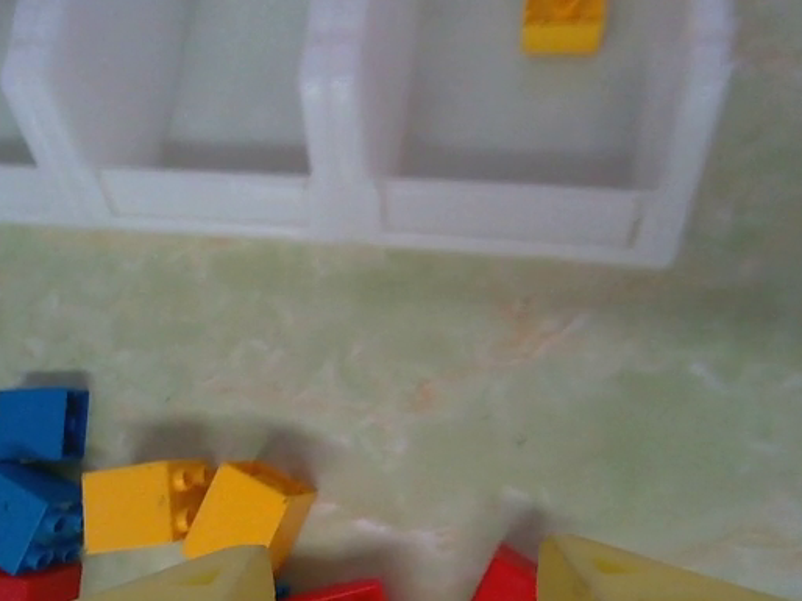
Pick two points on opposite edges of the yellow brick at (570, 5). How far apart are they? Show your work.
Real span ≈ 3.1 cm
Edge pixels: (523, 5), (604, 5)
Span in pixels = 604 - 523 = 81 px
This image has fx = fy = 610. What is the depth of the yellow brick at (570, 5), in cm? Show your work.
Distance from the camera = focal length * real span / span in pixels = 610 * 3.1 / 81 = 23.3 cm
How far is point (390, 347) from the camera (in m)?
0.26
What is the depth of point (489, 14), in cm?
27.3
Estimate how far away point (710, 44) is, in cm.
17.6
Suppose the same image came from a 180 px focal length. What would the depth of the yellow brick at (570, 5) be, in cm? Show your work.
Distance from the camera = focal length * real span / span in pixels = 180 * 3.1 / 81 = 6.9 cm
